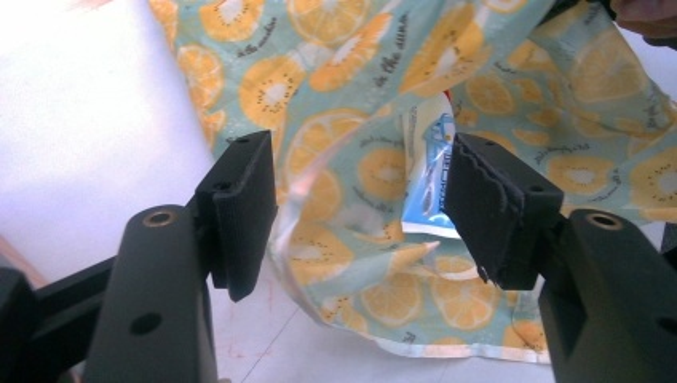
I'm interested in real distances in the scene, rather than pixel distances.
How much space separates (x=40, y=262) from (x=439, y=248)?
245 mm

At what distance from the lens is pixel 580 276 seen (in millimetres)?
65

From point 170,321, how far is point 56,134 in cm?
26.2

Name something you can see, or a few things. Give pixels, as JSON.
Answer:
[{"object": "tube", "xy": [427, 176]}]

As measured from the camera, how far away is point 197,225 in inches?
3.21

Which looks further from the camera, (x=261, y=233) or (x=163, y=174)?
(x=163, y=174)

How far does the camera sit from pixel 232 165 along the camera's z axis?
0.305 ft

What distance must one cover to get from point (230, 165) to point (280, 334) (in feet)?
0.47

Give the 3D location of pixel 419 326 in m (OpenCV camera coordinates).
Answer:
(0.050, 0.084, 0.216)

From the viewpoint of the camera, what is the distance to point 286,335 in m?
0.20

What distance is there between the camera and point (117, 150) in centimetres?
24.3

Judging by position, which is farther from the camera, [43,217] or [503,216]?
[43,217]

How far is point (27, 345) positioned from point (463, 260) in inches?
8.86

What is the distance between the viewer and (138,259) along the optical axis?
65 mm

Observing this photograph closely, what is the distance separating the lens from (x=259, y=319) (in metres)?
0.20

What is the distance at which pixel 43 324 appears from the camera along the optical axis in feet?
0.21

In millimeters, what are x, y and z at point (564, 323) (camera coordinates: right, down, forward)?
(46, 27, 71)

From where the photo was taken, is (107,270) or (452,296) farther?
(452,296)
